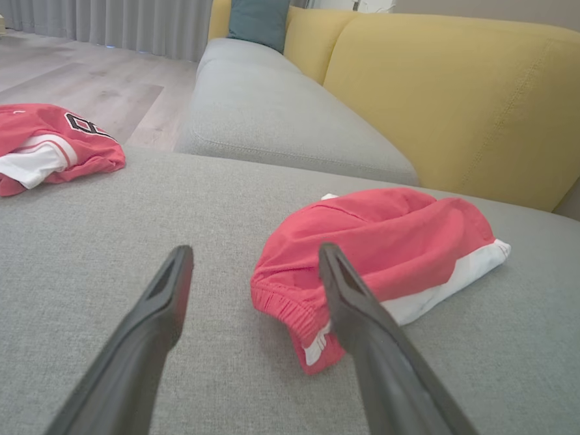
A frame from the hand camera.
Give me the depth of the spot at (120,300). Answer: 210 millimeters
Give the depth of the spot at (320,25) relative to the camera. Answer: 1808 millimeters
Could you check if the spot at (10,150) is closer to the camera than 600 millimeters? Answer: yes
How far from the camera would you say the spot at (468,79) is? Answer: 740 millimeters
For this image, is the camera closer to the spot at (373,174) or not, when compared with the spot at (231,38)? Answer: yes
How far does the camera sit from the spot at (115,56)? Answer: 2767 millimeters
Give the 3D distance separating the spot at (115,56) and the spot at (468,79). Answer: 3077 millimeters
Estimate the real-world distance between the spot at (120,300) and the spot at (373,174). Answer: 611 millimeters
